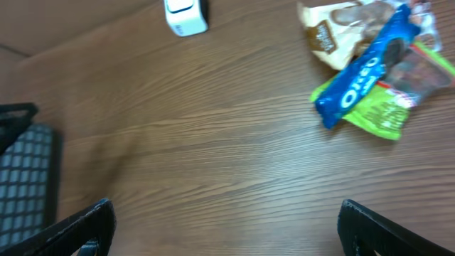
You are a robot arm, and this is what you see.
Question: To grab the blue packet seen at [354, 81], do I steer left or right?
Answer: Right.

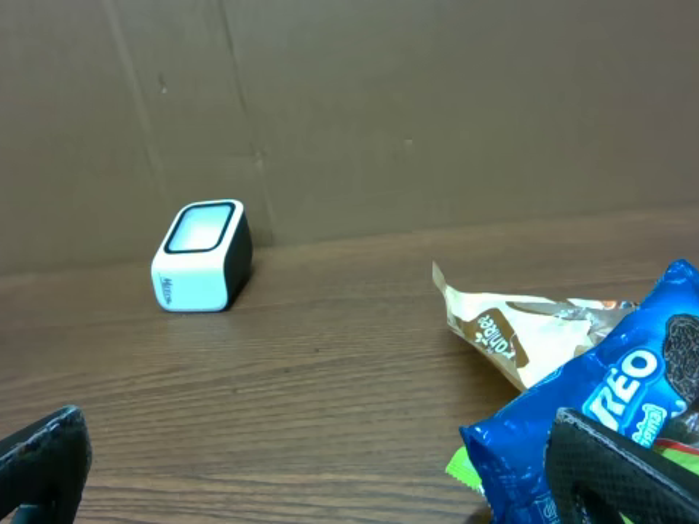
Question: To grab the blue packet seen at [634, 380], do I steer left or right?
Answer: Right.

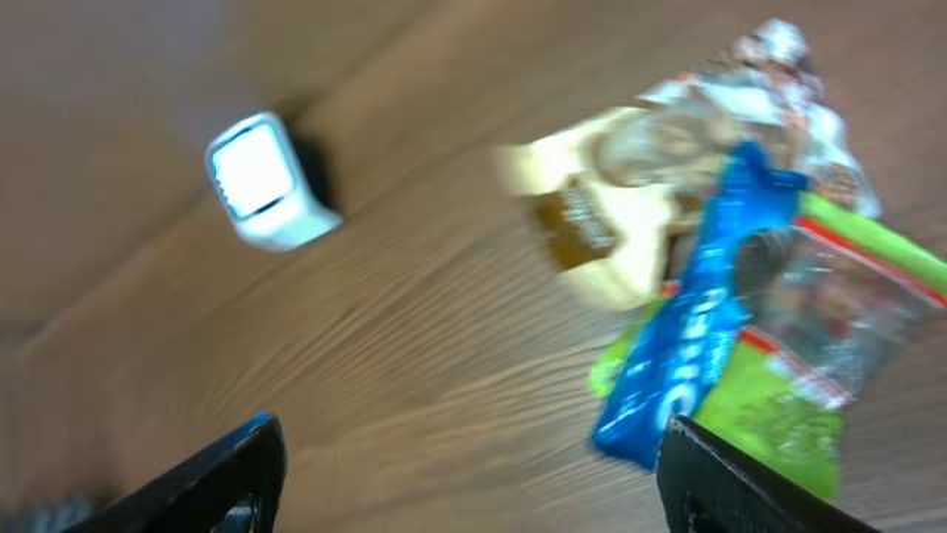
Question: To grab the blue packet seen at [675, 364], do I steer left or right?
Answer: Right.

